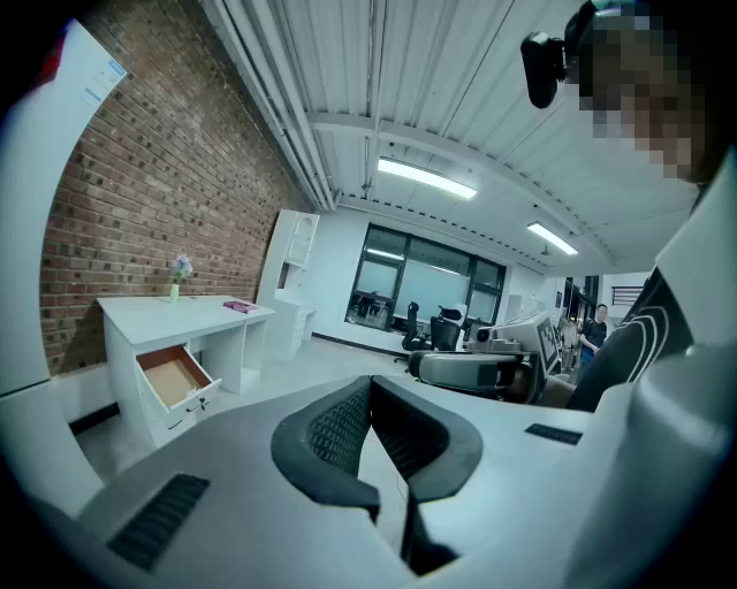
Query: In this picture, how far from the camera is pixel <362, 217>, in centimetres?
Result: 401.3 cm
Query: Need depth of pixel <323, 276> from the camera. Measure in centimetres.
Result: 388.8 cm
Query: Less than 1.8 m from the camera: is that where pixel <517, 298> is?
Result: no
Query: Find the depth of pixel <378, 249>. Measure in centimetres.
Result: 440.3 cm
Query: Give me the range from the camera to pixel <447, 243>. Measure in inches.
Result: 174.8 in
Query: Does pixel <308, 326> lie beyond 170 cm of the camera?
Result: yes
